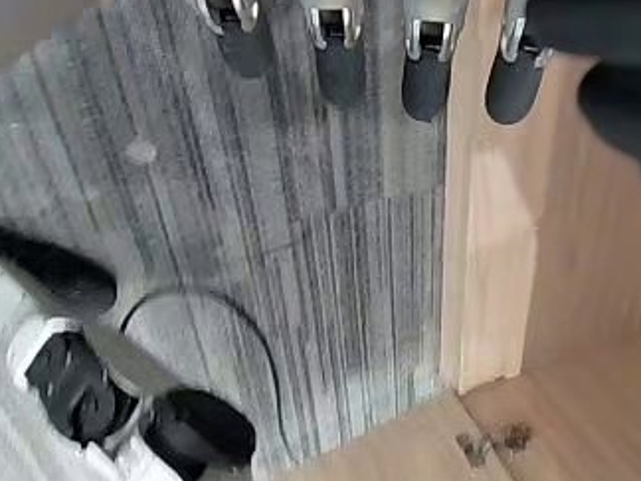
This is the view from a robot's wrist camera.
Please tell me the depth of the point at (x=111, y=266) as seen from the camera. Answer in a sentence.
In this image, the depth of the point at (x=111, y=266) is roughly 27.0 in.
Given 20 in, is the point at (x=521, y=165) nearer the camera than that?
Nope.
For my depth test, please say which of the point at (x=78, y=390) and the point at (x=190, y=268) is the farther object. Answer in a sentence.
Ranking the point at (x=78, y=390) and the point at (x=190, y=268) by depth, the farther comes out as the point at (x=190, y=268).
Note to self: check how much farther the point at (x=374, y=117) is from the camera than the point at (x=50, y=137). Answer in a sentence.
From the viewpoint, the point at (x=374, y=117) is farther than the point at (x=50, y=137) by approximately 3.8 in.
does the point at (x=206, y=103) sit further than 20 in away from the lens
Yep.
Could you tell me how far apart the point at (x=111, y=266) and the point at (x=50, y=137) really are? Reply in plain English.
Straight-line distance, the point at (x=111, y=266) to the point at (x=50, y=137): 5.9 in.
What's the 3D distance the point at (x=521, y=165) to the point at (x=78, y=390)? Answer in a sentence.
The straight-line distance between the point at (x=521, y=165) and the point at (x=78, y=390) is 20.9 in.
